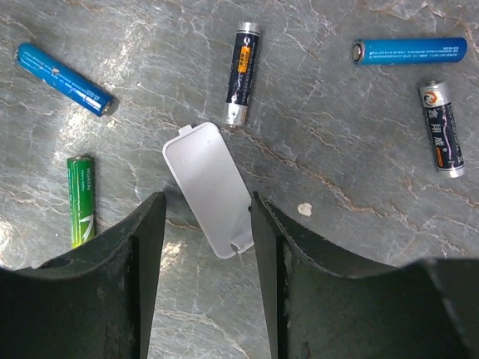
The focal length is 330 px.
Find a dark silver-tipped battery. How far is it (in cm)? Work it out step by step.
Position in the image: (249, 31)
Opposite edges: (233, 125), (249, 22)
Size in pixels = sqrt((249 - 233)^2 + (125 - 22)^2) = 104 px
Real size ≈ 4.2 cm
Depth = focal length * real size / size in pixels = 330 * 4.2 / 104 = 13.3 cm
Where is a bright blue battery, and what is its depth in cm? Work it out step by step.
Position in the image: (31, 57)
Opposite edges: (17, 50), (108, 107)
Size in pixels = sqrt((108 - 17)^2 + (107 - 50)^2) = 107 px
Real size ≈ 4.3 cm
Depth = focal length * real size / size in pixels = 330 * 4.3 / 107 = 13.3 cm
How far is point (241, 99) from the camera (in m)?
0.136
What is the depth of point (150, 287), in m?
0.116
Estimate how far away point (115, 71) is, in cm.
14.3
